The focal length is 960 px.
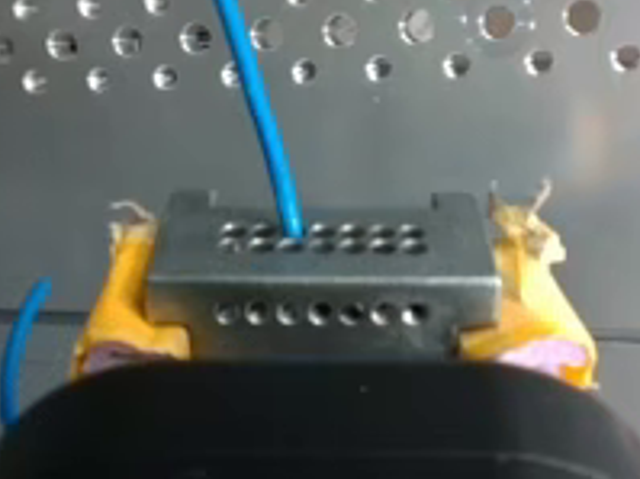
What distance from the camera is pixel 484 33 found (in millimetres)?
237

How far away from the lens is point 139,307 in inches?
4.81

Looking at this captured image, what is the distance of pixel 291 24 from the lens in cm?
24.9

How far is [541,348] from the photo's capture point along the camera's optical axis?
116 millimetres

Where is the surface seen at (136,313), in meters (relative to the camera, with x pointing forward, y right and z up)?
(0.121, -0.023, -0.009)

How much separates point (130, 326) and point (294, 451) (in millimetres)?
45

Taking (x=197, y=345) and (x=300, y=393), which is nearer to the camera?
(x=300, y=393)

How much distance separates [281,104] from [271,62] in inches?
0.44

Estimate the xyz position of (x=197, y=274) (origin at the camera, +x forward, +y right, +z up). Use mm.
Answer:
(118, -15, -4)

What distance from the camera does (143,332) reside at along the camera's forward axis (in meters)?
0.12

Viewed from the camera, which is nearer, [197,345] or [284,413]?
[284,413]

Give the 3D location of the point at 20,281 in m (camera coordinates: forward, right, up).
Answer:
(0.290, -0.090, -0.012)

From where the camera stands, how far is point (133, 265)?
0.13 m

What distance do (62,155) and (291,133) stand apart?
69 millimetres

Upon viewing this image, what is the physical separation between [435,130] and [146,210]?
0.09 meters

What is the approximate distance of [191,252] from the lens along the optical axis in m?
0.12

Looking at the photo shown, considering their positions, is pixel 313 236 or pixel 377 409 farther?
pixel 313 236

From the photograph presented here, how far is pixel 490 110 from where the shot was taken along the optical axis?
0.790 feet

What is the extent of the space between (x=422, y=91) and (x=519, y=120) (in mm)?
25

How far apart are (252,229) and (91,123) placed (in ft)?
0.52

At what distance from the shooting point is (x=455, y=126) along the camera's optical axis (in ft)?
0.80

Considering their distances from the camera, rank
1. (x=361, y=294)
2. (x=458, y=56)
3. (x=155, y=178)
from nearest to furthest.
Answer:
(x=361, y=294), (x=458, y=56), (x=155, y=178)

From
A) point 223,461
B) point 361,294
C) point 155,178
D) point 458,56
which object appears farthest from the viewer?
point 155,178
